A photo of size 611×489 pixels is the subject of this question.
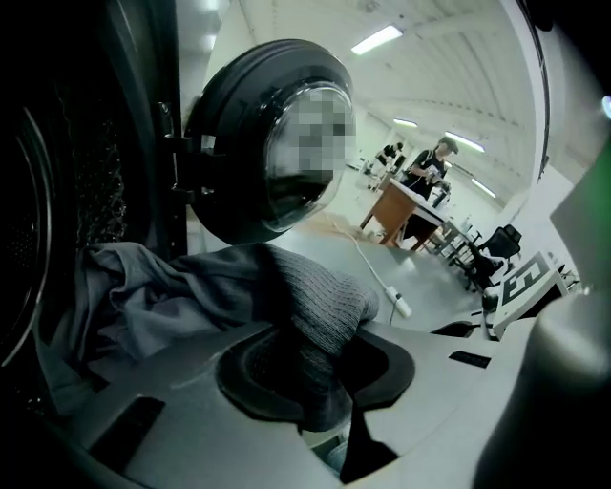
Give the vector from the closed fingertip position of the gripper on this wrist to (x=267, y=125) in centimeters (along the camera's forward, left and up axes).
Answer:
(3.4, 5.8, 19.9)

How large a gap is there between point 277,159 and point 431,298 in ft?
4.248

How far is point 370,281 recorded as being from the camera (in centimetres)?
77.1

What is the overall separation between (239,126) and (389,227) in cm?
124.3

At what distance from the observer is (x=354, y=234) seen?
4.321 feet

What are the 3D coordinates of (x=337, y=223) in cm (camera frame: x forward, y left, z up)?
(137.2, -27.5, 19.7)

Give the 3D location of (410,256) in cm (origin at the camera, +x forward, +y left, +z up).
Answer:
(122.9, -98.5, -11.7)

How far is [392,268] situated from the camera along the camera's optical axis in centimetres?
95.0

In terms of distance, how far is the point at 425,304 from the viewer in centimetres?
79.6

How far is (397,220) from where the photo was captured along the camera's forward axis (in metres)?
1.040

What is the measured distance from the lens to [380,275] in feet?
2.758

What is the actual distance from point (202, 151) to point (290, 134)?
0.395ft

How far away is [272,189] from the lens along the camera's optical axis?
210 mm

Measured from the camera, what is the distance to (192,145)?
0.116 m

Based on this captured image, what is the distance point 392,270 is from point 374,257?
0.163 metres

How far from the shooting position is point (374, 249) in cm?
104.6

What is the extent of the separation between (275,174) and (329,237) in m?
0.780

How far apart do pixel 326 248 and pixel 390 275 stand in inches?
19.07

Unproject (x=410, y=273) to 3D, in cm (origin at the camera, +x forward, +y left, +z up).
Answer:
(100.2, -81.1, -23.4)
